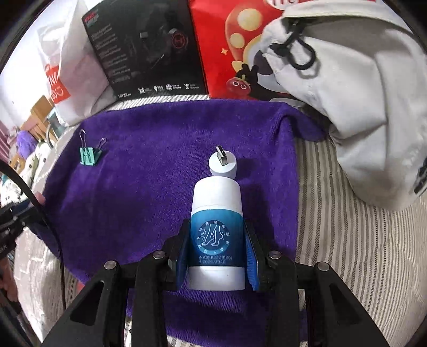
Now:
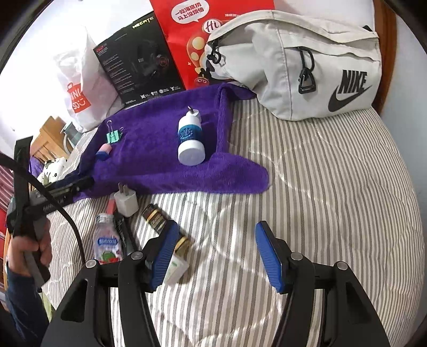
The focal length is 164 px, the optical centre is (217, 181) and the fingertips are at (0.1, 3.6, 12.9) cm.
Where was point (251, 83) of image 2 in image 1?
[352, 133]
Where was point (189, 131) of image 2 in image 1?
[224, 233]
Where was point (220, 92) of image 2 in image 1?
[279, 123]
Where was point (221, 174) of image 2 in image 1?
out of view
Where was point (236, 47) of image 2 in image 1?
[340, 51]
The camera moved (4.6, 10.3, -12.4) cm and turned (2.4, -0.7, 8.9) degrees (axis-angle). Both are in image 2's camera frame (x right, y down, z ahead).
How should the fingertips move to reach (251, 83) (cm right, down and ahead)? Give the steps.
Same point in image 1: (352, 133)
Lens distortion: too large to triangulate
Depth ≈ 21.9 cm
Right of the camera ≈ 5.4 cm
Down from the camera ≈ -15.3 cm
From the fingertips = (right, down, depth) − fingertips = (5.4, -15.3, 21.9) − (0.1, 3.6, 12.9) = (5.3, -18.9, 9.0) cm
Between the fingers? no
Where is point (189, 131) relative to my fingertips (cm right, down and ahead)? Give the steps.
Same point in image 1: (224, 233)
Lens distortion: small
Without the rotation = (224, 233) rotated by (-2.4, 0.7, -8.9) degrees = (235, 239)
Disparity in y = 239 − 131 = 108 px
Pixels from centre = 239 − 181 = 58 px
Depth = (focal length × move down − pixels from centre × move ahead) / disparity = (164 × 10.3 − 58 × (-12.4)) / 108 = (1689.2 − (-719.2)) / 108 = 2408.4 / 108 = 22.3 cm
Right of the camera ≈ -3.9 cm
Down from the camera ≈ -7.0 cm
From the fingertips = (right, down, depth) − fingertips = (-3.9, -7.0, 22.3) − (0.1, 3.6, 12.9) = (-4.0, -10.6, 9.4) cm
Between the fingers? no
